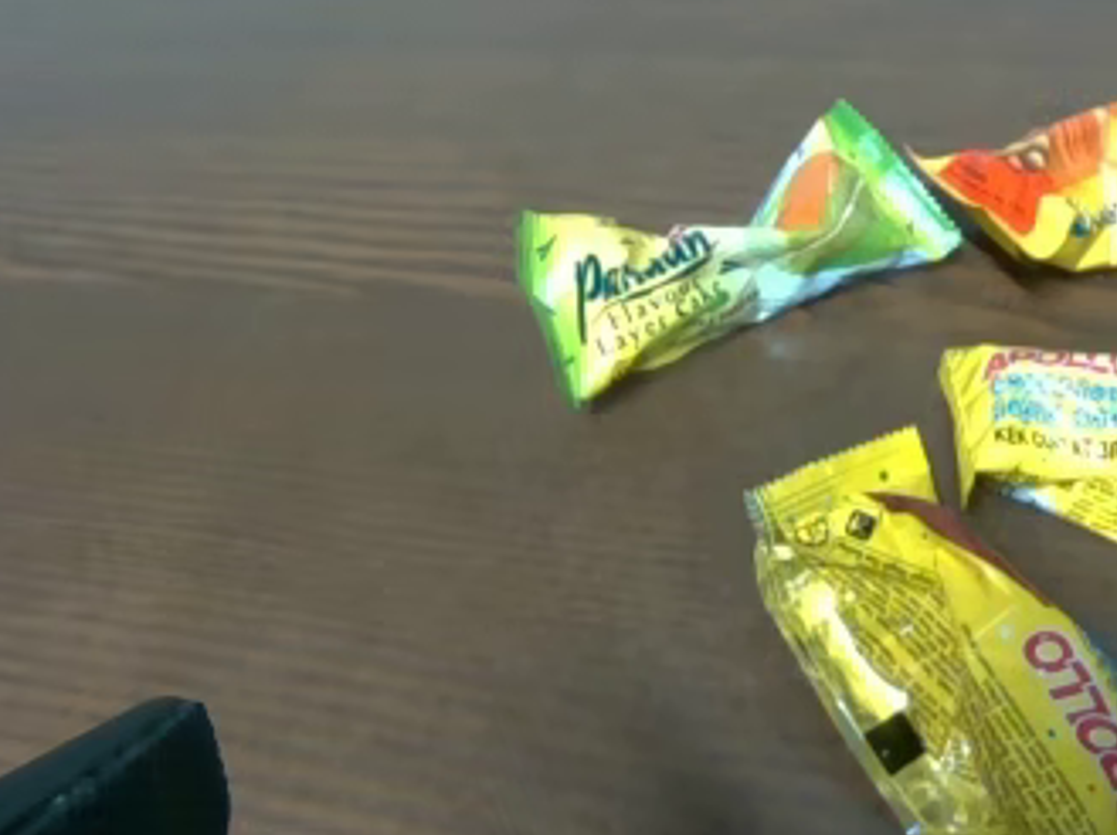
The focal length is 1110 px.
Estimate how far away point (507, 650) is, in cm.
25.4
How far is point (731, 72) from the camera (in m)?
0.414
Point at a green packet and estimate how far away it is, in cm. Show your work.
Pixel: (636, 293)
Endpoints: (537, 314), (905, 165)
Size in pixels = √((905 - 537)² + (314 - 165)²) = 397 px
Real size ≈ 11.3 cm
Distance = focal length · real size / size in pixels = 1110 · 11.3 / 397 = 31.6 cm
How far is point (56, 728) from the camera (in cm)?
24.7
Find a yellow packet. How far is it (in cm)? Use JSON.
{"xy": [1037, 778], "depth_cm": 19.9}
